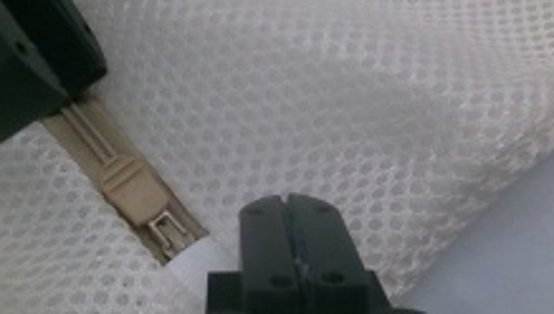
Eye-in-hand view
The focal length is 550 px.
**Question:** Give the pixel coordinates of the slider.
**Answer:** column 137, row 191

